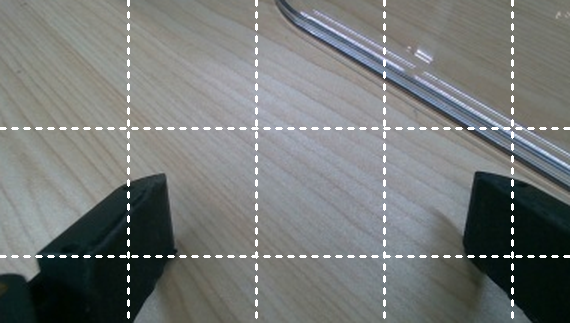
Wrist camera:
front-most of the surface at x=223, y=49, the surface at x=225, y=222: The surface at x=225, y=222
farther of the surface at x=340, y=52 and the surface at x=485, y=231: The surface at x=340, y=52
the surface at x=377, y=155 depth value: 118 millimeters
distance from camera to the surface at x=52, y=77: 137 millimeters
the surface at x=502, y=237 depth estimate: 75 millimeters
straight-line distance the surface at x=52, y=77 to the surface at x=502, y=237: 164 millimeters
